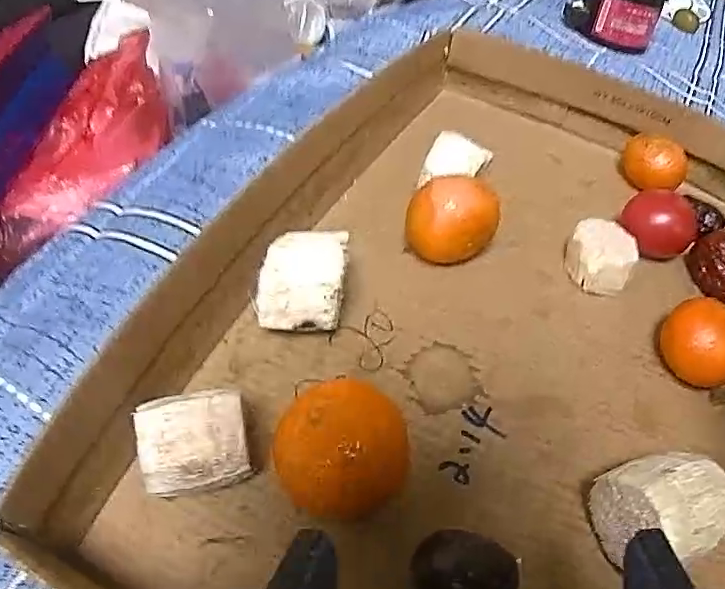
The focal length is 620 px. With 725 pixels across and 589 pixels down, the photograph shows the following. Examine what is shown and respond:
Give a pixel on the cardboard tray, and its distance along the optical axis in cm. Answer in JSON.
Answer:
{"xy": [204, 298], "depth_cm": 19.1}

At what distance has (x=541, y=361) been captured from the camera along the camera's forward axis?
199mm

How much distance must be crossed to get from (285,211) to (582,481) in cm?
13.8

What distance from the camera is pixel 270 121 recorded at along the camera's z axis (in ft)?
0.90

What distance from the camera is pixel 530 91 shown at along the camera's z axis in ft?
0.98

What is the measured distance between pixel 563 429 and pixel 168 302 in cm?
12.7

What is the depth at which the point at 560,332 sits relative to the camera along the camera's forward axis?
209mm

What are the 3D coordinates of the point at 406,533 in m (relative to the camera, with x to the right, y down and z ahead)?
(0.011, 0.065, 0.158)

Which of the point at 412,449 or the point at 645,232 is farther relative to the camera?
the point at 645,232

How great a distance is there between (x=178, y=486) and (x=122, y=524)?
1.04 inches

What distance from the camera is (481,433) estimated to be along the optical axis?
0.18m

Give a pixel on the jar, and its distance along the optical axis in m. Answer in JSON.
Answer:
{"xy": [624, 8], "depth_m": 0.375}

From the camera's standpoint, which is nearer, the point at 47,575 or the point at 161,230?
the point at 47,575

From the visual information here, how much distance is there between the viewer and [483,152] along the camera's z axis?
233mm

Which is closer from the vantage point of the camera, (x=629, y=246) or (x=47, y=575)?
(x=47, y=575)

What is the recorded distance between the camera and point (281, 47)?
2.427 feet

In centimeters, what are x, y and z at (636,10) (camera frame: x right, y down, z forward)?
(18.2, -20.9, 37.3)

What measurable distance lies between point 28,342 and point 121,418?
0.05 metres

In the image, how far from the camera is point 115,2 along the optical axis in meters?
0.76
